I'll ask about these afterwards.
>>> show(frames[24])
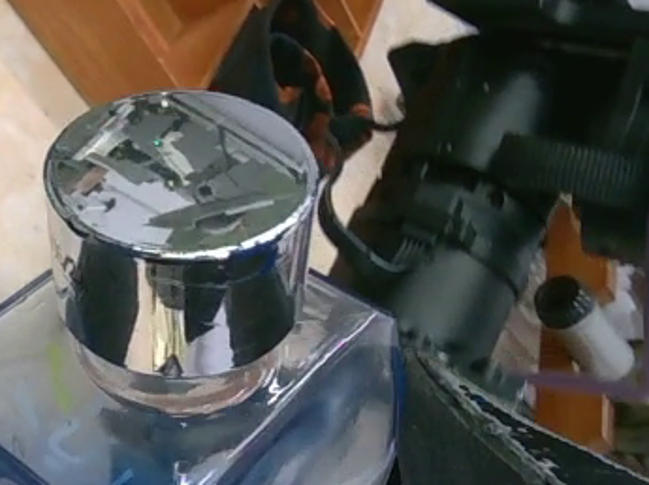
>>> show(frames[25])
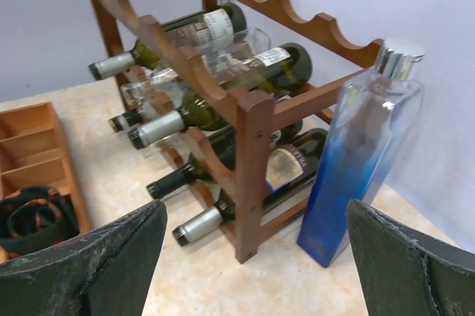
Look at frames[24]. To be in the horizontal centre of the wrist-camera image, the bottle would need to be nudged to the right.
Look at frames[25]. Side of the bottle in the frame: right.
